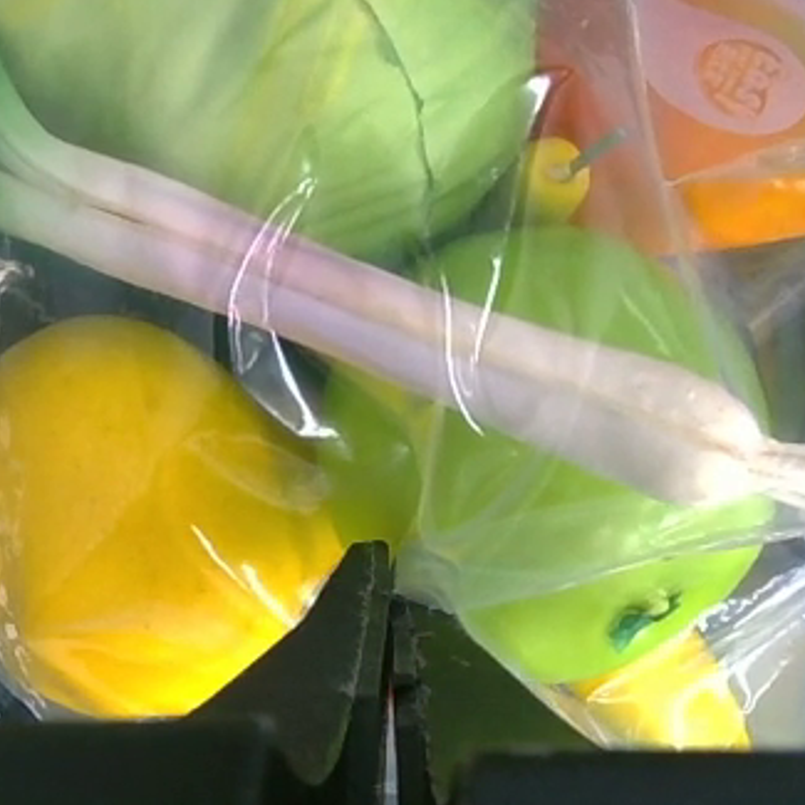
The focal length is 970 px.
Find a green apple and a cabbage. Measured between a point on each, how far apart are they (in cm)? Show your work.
Green apple: pixel (531, 546), depth ≈ 13.6 cm
Cabbage: pixel (288, 30), depth ≈ 13.0 cm
Gap in the image plane ≈ 7.8 cm
Depth gap = 13.6 − 13.0 = 0.6 cm
Distance = √(gap in the image plane² + depth gap²) = √(7.8² + 0.6²) = 7.8 cm
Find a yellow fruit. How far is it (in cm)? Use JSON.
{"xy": [134, 533], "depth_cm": 15.5}
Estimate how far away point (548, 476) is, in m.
0.132
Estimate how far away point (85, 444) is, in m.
0.157
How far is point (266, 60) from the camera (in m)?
0.131
